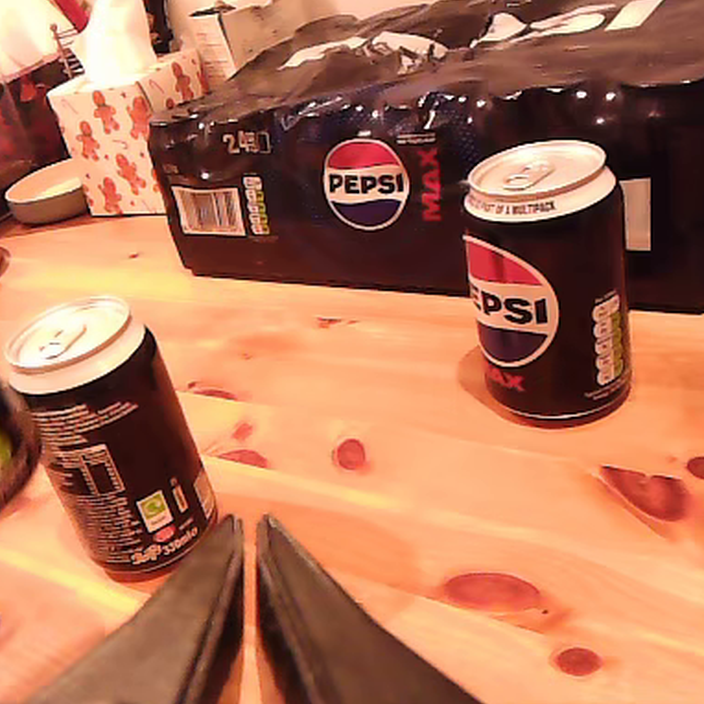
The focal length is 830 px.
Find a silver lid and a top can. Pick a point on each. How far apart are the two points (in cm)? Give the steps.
Silver lid: pixel (78, 328), depth ≈ 34.5 cm
Top can: pixel (537, 181), depth ≈ 34.4 cm
Gap in the image plane ≈ 19.8 cm
Depth gap = 34.5 - 34.4 = 0.1 cm
Straight-line distance = √(gap in the image plane² + depth gap²) = √(19.8² + 0.1²) = 19.8 cm
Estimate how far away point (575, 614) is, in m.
0.298
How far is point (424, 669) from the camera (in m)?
0.086
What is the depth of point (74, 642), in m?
0.355
